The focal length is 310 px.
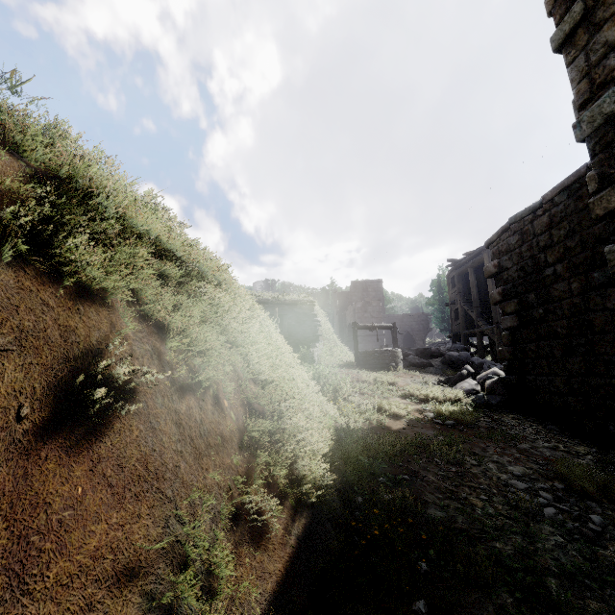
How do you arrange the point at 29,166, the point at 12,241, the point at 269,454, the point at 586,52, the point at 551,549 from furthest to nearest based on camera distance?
the point at 586,52 → the point at 551,549 → the point at 269,454 → the point at 29,166 → the point at 12,241

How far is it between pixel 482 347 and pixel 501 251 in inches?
613

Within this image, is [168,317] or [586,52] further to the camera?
[586,52]

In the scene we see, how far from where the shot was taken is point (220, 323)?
298cm

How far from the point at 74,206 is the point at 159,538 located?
6.26ft

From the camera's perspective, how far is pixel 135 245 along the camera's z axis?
2.17 m

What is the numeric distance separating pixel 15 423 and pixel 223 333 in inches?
68.7

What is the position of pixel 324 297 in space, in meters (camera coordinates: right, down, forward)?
(3.23, -1.94, 59.06)

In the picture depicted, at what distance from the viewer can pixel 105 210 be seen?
200cm

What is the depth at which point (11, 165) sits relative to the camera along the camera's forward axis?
5.04 ft

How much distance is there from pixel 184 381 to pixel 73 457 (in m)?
0.82

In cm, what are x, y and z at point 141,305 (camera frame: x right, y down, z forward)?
(-117, -2, 216)

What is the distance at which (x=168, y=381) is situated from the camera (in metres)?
2.05

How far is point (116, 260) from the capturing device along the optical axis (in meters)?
1.97

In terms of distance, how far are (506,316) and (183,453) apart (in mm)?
9310

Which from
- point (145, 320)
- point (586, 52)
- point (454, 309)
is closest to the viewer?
point (145, 320)

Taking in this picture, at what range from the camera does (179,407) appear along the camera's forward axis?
2.04 metres

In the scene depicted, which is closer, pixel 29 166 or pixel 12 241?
pixel 12 241

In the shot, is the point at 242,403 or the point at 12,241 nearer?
the point at 12,241

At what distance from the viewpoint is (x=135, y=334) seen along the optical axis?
1.98 metres

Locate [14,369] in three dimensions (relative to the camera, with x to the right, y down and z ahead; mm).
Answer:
(-1219, 258, 1281)

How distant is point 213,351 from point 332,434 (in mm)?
2733

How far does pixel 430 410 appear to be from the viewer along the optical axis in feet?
23.8
